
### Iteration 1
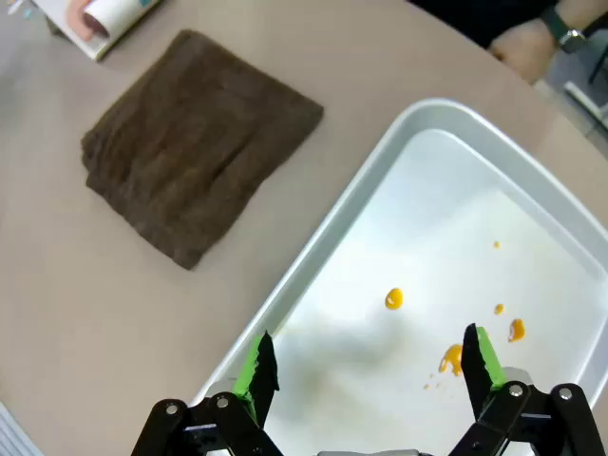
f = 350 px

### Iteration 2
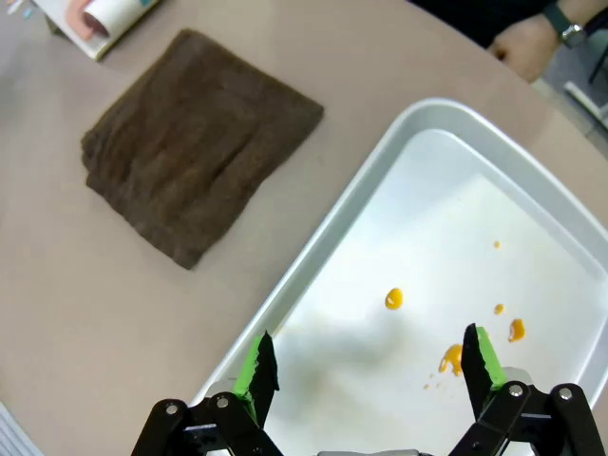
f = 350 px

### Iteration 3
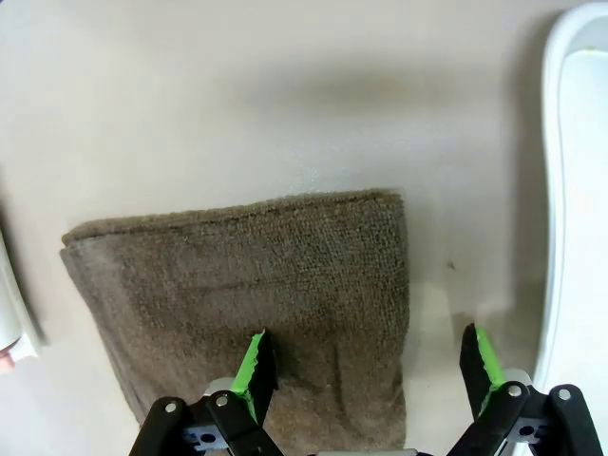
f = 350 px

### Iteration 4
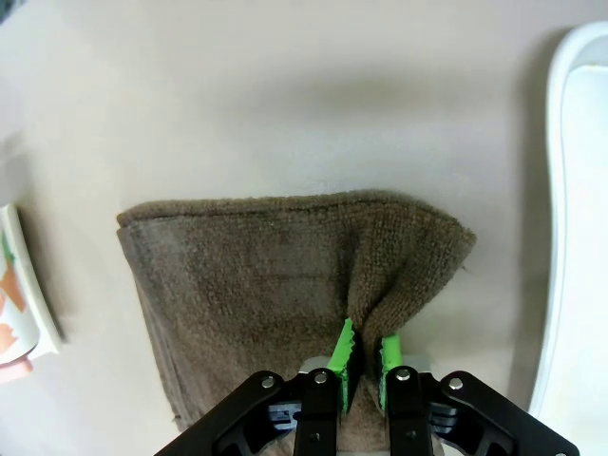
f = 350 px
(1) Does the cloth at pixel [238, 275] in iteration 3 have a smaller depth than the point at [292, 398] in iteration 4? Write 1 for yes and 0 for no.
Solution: 0
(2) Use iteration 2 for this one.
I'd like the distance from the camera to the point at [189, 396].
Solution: 233 mm.
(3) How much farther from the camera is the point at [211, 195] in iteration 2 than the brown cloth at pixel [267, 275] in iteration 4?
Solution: 94 mm.
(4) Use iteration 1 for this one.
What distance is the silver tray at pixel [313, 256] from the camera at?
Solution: 232 mm.
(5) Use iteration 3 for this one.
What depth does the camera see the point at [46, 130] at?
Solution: 142 mm.
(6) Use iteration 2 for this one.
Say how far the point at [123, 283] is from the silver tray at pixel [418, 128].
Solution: 263 mm.
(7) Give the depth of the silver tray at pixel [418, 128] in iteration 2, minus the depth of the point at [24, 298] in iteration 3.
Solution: 77 mm.
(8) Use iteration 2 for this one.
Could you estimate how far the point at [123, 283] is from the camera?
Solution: 247 mm.
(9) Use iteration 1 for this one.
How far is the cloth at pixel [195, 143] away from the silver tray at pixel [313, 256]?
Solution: 127 mm.
